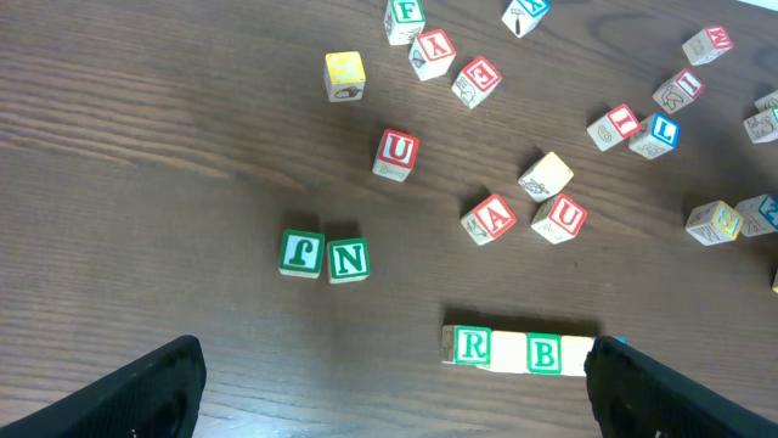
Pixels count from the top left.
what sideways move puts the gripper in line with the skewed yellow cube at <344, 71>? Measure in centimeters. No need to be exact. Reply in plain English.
Measured left/right from the fingertips, the skewed yellow cube at <344, 71> sits 4cm left.
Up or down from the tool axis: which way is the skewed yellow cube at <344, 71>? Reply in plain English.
In the gripper's frame, pointing straight at the skewed yellow cube at <344, 71> requires the gripper to move up.
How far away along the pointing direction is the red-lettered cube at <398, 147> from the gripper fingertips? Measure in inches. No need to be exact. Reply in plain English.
In the pointing direction, the distance still to close between the jaws and the red-lettered cube at <398, 147> is 10in.
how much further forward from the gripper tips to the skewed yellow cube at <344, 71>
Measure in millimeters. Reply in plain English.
Counting only the direction the gripper points, the skewed yellow cube at <344, 71> is ahead of the jaw tips by 289mm.
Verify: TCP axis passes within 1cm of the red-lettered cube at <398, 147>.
no
